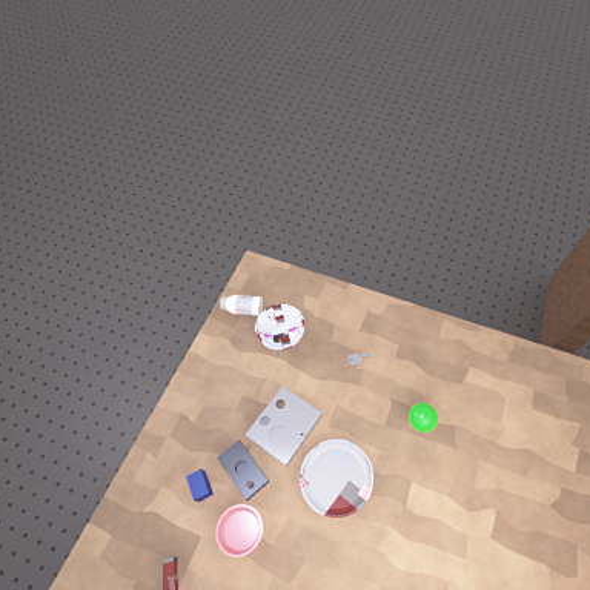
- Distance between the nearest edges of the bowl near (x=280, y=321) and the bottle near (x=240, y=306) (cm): 1
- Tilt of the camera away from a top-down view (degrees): 30
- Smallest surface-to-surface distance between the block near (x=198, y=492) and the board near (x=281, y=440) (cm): 10
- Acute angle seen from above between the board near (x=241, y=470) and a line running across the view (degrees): 52
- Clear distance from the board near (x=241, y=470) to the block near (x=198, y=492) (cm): 3
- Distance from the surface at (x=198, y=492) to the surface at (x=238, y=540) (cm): 11
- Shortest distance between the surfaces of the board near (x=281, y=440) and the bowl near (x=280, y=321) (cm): 8
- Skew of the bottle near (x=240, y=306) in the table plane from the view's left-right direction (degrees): 9
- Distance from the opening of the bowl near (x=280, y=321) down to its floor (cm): 4
